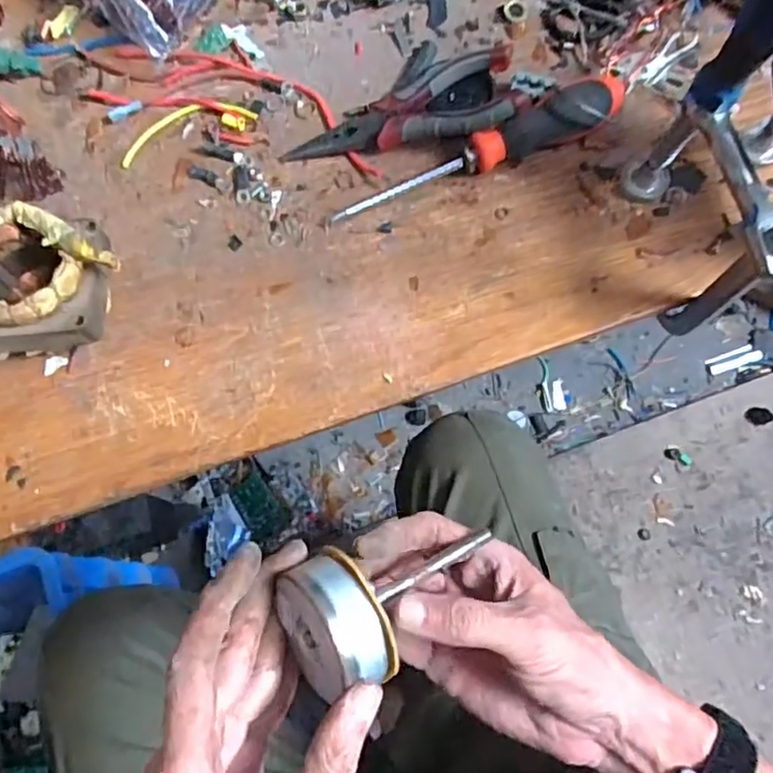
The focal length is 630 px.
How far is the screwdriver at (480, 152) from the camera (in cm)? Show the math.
Opposite edges: (332, 225), (622, 78)
True size parallel to the image plane ≈ 20.3 cm
Size in pixels = √((622 - 332)² + (225 - 78)²) = 325 px
Distance = focal length × true size / size in pixels = 630 × 20.3 / 325 = 39.4 cm
